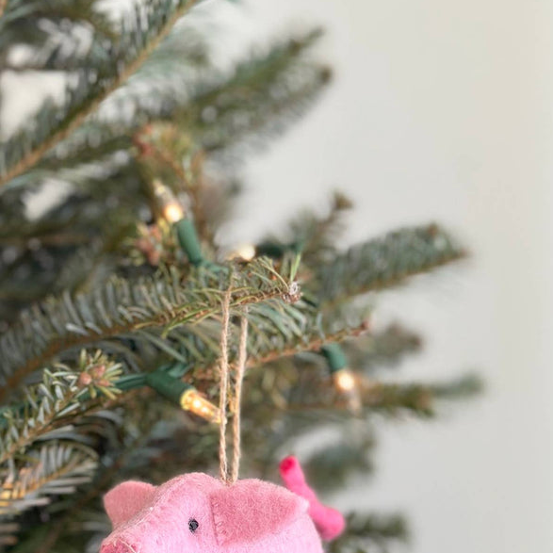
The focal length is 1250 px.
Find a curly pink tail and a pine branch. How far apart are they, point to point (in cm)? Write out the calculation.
Curly pink tail: pixel (316, 508), depth ≈ 51.7 cm
Pine branch: pixel (115, 319), depth ≈ 50.7 cm
Offset across the image ≈ 11.2 cm
Depth offset = 51.7 − 50.7 = 1.0 cm
Straight-line distance = √(offset across the image² + depth offset²) = √(11.2² + 1.0²) = 11.2 cm
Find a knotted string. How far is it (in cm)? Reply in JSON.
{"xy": [235, 394], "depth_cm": 49.3}
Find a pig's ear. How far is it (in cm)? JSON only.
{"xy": [253, 511], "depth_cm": 45.3}
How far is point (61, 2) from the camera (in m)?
0.626
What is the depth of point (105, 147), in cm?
60.8
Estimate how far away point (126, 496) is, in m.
0.467
